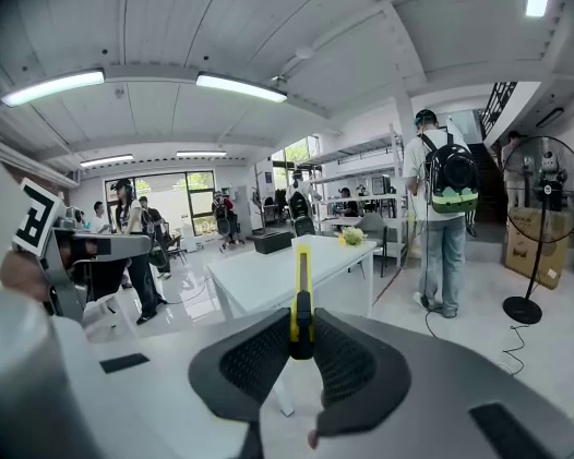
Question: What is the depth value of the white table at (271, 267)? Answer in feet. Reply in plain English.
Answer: In this image, the depth of the white table at (271, 267) is roughly 2.4 ft.

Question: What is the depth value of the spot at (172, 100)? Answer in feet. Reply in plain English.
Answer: In this image, the depth of the spot at (172, 100) is roughly 6.4 ft.

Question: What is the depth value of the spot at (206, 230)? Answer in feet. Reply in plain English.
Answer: In this image, the depth of the spot at (206, 230) is roughly 18.5 ft.

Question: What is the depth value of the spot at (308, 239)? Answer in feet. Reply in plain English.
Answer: In this image, the depth of the spot at (308, 239) is roughly 3.9 ft.

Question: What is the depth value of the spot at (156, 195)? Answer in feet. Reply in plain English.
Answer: In this image, the depth of the spot at (156, 195) is roughly 14.9 ft.

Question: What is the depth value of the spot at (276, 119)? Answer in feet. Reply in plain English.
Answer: In this image, the depth of the spot at (276, 119) is roughly 10.5 ft.

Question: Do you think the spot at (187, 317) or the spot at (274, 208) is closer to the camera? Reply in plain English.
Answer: Depth-wise, of the spot at (187, 317) and the spot at (274, 208), the nearer is the spot at (187, 317).

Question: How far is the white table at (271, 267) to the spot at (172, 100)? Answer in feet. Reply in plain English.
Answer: The straight-line distance between the white table at (271, 267) and the spot at (172, 100) is 9.9 ft.

